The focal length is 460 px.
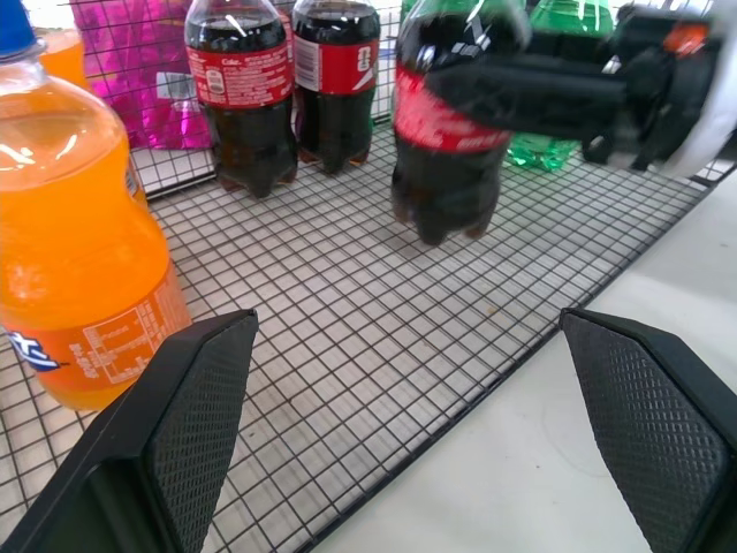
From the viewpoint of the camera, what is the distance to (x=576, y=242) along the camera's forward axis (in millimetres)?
309

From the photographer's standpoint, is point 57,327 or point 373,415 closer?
point 57,327

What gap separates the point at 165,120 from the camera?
36.3 centimetres

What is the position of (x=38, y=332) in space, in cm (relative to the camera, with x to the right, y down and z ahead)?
(-11.0, 1.8, 15.1)

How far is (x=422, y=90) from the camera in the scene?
0.19m

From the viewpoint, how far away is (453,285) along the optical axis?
27.3cm

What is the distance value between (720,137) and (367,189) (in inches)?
9.06

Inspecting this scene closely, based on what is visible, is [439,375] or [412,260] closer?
[439,375]

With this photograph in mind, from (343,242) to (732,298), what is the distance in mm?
241

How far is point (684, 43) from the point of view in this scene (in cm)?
16.0

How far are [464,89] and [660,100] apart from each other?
0.220 feet

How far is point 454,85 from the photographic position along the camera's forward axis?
0.581 ft

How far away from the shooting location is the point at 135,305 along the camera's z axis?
0.16m

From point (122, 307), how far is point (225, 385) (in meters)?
0.10

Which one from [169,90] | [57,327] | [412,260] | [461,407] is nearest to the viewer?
[57,327]

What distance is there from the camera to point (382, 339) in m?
0.24

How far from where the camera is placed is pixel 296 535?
0.17m

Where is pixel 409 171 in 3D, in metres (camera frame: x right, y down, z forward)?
(0.021, -0.053, 0.225)

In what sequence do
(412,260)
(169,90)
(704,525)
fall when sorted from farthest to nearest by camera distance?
(169,90)
(412,260)
(704,525)

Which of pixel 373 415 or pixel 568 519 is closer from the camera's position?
pixel 568 519

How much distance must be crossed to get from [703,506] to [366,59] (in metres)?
0.30

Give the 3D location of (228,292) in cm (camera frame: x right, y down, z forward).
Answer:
(-7.9, 0.8, 26.1)

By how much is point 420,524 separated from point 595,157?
156mm
